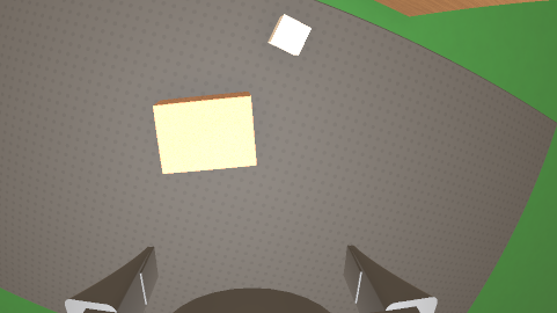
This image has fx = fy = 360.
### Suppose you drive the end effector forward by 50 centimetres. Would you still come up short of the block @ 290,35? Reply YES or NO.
NO

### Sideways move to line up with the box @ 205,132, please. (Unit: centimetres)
Around 5.5 centimetres left.

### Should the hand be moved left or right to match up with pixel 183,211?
Should be left.

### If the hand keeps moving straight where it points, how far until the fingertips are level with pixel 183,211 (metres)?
0.343 metres along the approach axis.

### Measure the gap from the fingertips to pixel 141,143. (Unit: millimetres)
roughly 372 millimetres

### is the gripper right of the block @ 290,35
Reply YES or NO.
NO

